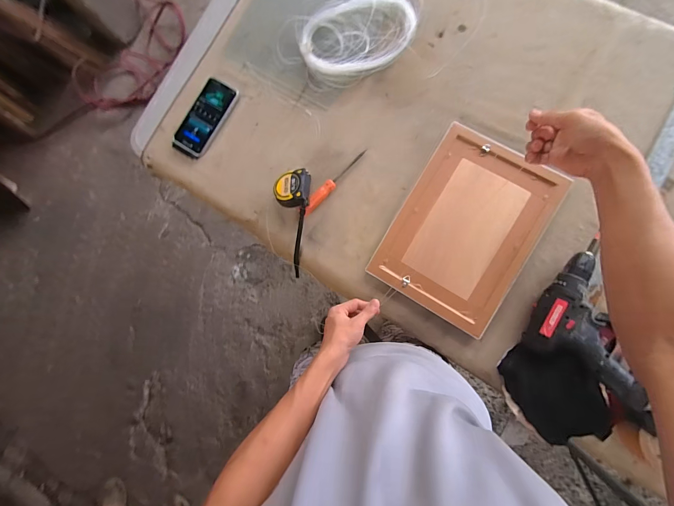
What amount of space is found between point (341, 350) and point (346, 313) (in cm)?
7.3

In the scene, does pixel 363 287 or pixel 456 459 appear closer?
pixel 456 459

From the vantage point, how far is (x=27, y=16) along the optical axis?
128.5 cm

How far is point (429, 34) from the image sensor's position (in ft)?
2.021

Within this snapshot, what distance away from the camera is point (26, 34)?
1.268 meters

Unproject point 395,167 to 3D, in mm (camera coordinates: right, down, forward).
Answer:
(114, -167, 618)

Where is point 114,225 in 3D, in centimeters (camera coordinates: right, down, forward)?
(-111.5, -13.6, 158.7)

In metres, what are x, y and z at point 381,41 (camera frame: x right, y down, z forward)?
(0.088, -0.414, 0.622)

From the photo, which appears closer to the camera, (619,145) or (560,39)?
(619,145)

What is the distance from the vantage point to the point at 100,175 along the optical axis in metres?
1.591

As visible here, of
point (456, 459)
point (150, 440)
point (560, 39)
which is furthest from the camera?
point (150, 440)

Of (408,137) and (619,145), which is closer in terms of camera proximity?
(619,145)

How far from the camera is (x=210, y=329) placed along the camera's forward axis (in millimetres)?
1459

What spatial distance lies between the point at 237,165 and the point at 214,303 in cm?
98.2

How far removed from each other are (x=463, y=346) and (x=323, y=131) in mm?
488

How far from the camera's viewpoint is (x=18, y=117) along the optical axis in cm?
151.7

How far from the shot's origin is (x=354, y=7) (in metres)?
0.623

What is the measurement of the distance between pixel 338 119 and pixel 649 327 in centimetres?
55.0

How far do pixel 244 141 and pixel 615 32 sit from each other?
716 mm

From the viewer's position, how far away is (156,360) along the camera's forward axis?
1503 millimetres

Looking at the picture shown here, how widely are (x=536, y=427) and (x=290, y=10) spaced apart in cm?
90.0

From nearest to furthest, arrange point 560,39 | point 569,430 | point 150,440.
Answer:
1. point 569,430
2. point 560,39
3. point 150,440

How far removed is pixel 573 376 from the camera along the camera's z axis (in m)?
0.510
